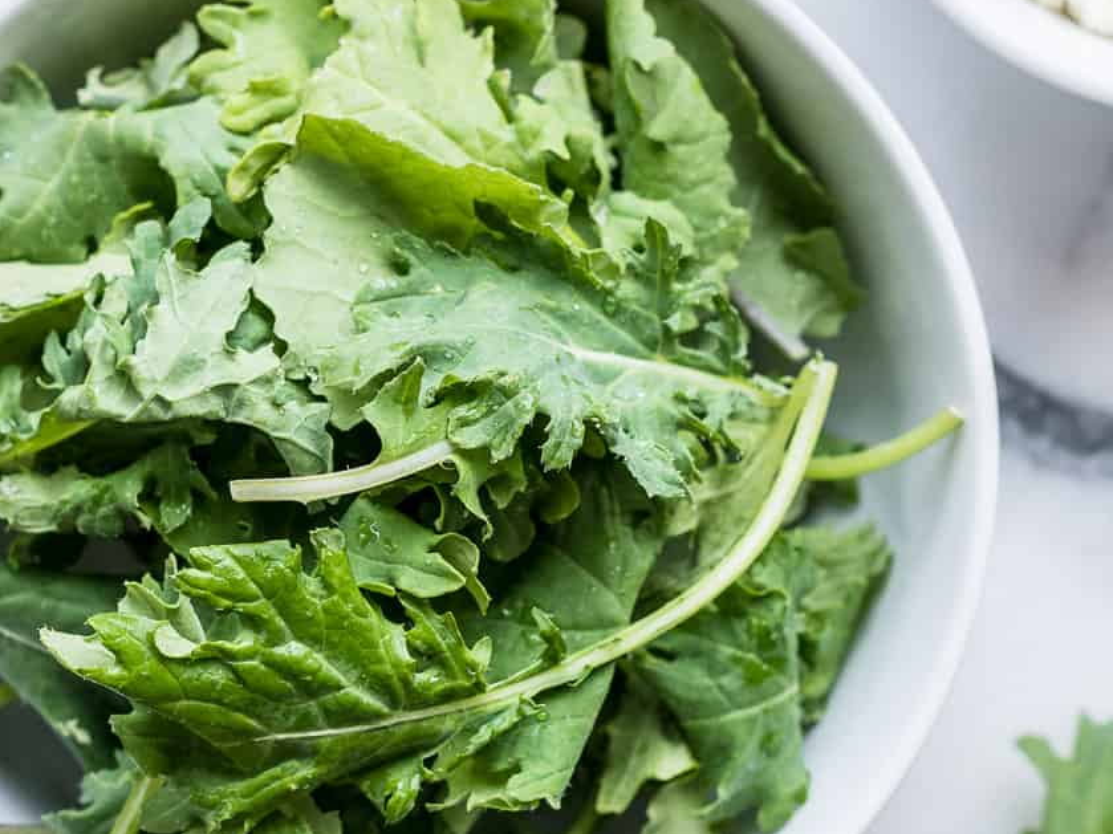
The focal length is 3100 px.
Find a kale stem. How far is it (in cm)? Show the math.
Position in the image: (663, 613)
Opposite edges: (264, 740), (835, 381)
Size in the image = sqrt((835 - 264)^2 + (740 - 381)^2) = 674 px
Physical size ≈ 8.0 cm
Distance = focal length * physical size / size in the image = 3100 * 8.0 / 674 = 36.8 cm
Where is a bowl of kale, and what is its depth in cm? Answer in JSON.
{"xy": [392, 464], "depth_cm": 35.0}
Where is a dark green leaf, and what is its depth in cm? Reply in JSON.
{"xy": [767, 186], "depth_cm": 39.2}
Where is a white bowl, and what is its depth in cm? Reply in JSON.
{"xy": [874, 402], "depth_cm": 40.1}
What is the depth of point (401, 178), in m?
0.35
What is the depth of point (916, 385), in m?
0.39
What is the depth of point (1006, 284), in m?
0.44
